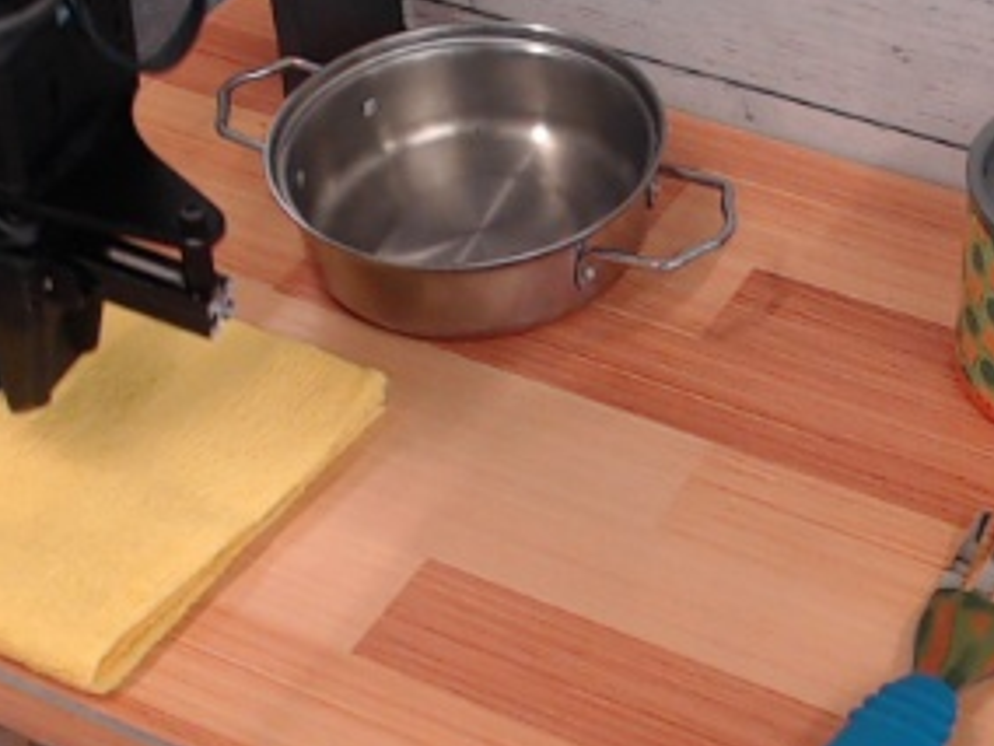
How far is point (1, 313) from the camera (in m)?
0.451
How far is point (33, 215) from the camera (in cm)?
44.1
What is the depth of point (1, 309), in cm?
45.0
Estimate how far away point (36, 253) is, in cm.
43.9
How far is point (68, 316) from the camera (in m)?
0.452
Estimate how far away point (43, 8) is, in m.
0.400
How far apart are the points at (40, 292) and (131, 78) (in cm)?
5.1
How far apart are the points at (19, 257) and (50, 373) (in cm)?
3.3
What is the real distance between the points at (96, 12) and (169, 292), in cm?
5.8
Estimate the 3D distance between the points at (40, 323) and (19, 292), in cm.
0.9
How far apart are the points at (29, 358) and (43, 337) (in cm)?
1.1
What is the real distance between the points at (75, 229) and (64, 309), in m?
0.018
